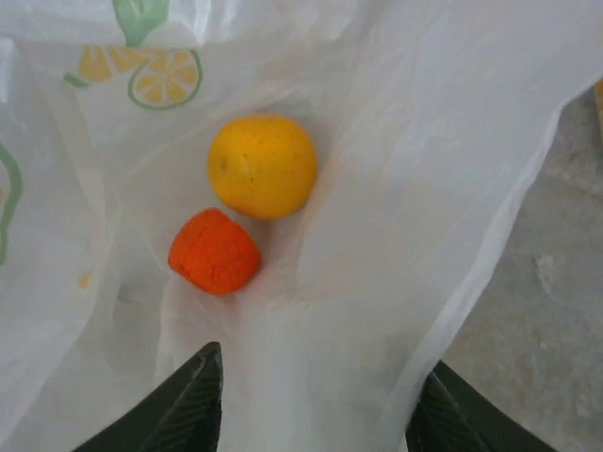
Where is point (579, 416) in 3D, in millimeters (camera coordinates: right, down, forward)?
(122, 85, 162)

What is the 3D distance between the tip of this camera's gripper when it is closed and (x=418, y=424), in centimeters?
2.9

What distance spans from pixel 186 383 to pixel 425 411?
53mm

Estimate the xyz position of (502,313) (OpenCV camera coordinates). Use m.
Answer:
(0.105, 0.046, 0.195)

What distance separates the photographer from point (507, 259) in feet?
0.674

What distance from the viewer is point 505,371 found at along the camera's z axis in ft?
0.599

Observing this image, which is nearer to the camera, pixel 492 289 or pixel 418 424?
pixel 418 424

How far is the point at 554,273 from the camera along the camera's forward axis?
19.1 cm

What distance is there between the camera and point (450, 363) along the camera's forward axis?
0.195m

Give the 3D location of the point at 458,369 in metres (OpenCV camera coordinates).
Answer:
(0.081, 0.075, 0.192)

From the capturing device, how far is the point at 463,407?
6.5cm

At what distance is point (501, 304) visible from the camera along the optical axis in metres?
0.197

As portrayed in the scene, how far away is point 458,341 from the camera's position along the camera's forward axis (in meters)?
0.199

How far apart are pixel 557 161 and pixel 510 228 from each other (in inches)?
2.01

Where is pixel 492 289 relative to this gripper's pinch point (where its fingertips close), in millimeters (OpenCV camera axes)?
(101, 0, 107)

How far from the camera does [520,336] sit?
7.33 inches

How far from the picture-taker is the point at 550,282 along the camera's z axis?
0.191m

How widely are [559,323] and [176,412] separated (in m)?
0.187

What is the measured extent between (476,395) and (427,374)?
0.018 m

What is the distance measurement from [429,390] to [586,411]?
5.33 inches

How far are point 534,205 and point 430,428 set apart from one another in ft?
0.579
